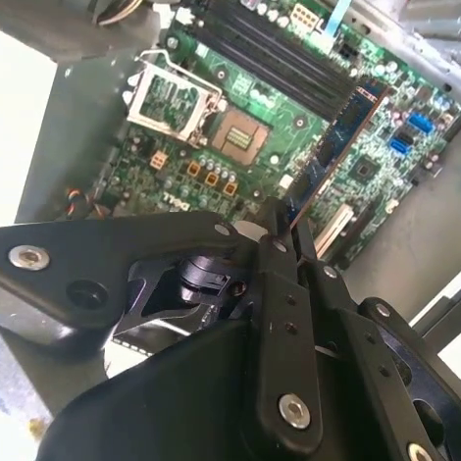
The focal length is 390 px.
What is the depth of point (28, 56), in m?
0.177
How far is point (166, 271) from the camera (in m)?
0.107
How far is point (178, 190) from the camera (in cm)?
36.1
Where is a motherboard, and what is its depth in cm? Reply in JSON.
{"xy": [244, 87], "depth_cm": 31.7}
